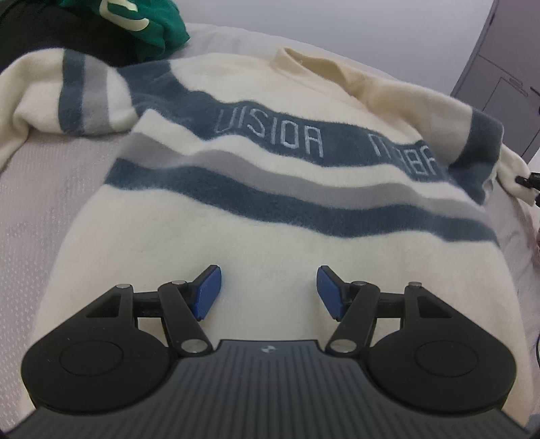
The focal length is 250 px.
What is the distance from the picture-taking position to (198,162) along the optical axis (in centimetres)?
20.3

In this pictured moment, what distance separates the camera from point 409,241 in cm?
18.8

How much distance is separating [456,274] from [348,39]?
1.672 meters

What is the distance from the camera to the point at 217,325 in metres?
0.133

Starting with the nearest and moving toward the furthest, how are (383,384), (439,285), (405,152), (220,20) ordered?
(383,384), (439,285), (405,152), (220,20)

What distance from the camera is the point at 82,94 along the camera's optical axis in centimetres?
20.9

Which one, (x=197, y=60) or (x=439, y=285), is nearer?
(x=439, y=285)

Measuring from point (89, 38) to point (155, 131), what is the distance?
0.883ft

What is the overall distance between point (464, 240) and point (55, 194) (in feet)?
1.303

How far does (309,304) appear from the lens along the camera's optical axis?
0.151 meters

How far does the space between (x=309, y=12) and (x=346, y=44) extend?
0.326m

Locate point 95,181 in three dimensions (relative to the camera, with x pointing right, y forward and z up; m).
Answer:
(-0.155, 0.186, 0.032)

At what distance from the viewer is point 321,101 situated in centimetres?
33.4

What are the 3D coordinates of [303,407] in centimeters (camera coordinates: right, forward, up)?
(0.8, 4.1, -4.0)

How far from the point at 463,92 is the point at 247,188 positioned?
6.564 ft

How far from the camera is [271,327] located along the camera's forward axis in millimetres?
138

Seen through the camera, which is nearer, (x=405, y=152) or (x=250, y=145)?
(x=250, y=145)

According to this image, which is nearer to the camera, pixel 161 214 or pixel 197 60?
pixel 161 214

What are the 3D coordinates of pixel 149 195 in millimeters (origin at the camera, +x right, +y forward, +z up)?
(-90, 175, 16)

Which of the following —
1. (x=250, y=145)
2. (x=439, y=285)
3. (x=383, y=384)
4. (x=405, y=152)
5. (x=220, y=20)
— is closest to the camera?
(x=383, y=384)

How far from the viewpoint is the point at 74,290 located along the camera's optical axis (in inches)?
4.68

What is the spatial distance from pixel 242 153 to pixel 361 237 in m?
0.127

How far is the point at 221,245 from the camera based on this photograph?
16.4 cm
